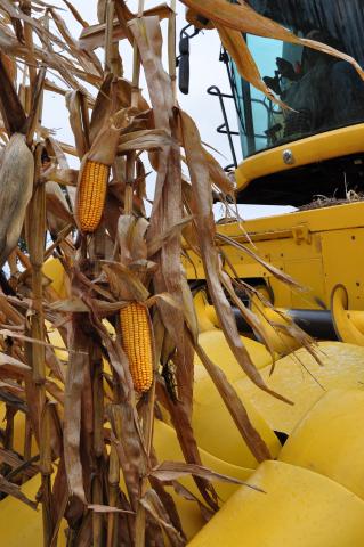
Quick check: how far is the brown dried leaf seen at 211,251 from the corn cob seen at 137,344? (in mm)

Approx. 265 millimetres.

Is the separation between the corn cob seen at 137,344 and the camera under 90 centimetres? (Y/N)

N.

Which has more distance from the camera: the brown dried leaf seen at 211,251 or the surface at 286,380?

The surface at 286,380.

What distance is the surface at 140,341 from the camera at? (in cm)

Approx. 164.2 centimetres.

